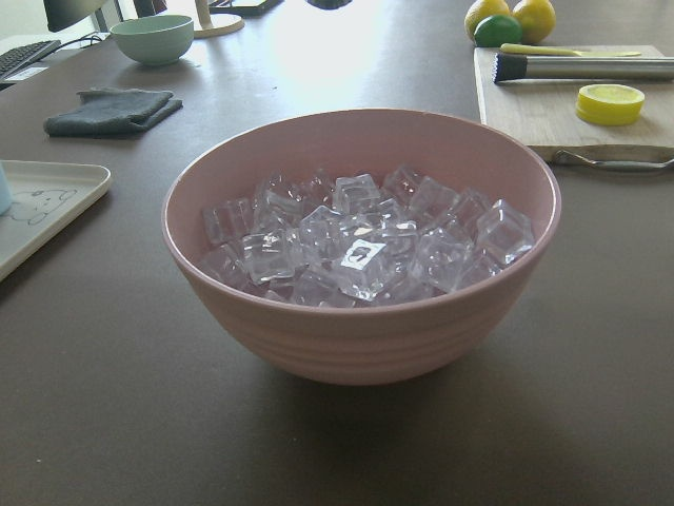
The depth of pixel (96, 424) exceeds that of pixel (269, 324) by 0.068 metres.
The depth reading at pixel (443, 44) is 0.785 metres.
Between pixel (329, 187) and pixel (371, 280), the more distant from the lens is pixel (329, 187).
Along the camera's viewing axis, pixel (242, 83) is 0.699 metres out.
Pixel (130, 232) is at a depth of 0.406 metres.
